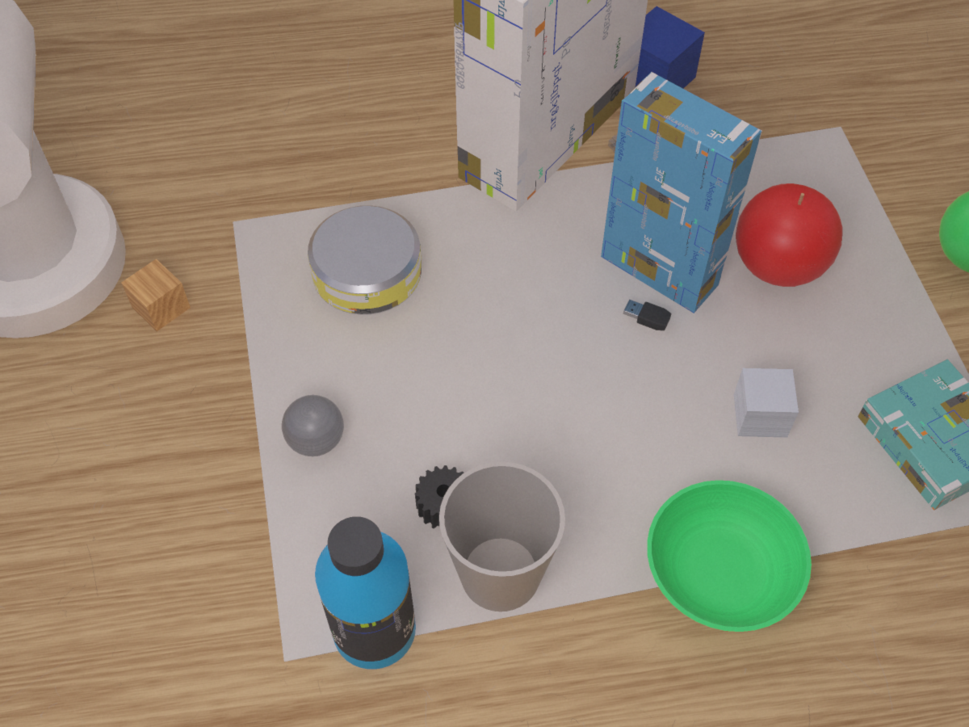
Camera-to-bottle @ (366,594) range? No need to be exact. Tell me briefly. It's roughly 65 centimetres from the lens.
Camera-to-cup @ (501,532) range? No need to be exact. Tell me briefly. It's roughly 77 centimetres from the lens.
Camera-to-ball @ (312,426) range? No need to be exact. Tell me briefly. It's roughly 79 centimetres from the lens.
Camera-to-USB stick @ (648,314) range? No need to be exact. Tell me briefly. It's roughly 87 centimetres from the lens.
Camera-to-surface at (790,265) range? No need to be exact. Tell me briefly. It's roughly 85 centimetres from the lens.
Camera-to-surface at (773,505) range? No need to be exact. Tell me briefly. It's roughly 77 centimetres from the lens.
